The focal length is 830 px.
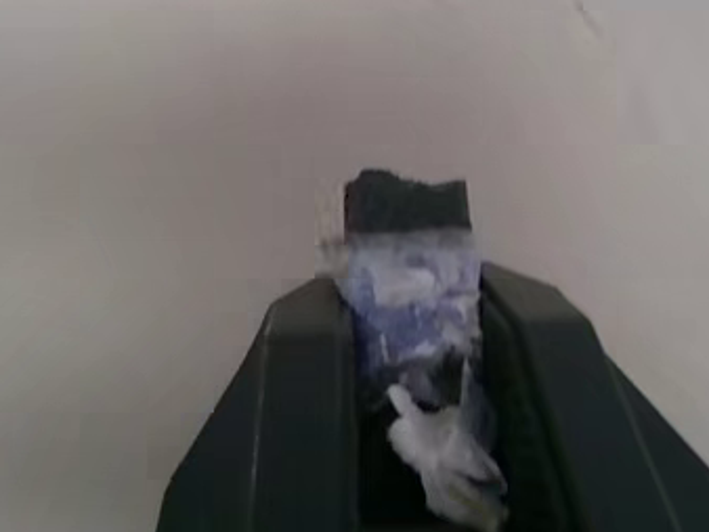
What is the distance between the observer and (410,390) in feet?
0.25

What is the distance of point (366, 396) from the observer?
7.7cm

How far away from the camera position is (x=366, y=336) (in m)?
0.08

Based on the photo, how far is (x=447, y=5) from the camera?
0.16 meters

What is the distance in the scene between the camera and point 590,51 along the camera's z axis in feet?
0.50

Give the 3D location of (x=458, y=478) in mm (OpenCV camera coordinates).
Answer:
(9, 18, 72)

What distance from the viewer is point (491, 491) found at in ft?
0.23

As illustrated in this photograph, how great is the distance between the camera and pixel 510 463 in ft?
0.23

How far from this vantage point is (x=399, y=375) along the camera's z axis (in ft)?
0.26

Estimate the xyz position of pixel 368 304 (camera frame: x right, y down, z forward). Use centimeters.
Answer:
(0.1, 0.4, 8.1)

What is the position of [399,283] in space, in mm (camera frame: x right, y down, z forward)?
(4, 2, 82)

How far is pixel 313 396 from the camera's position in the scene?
6.6 cm
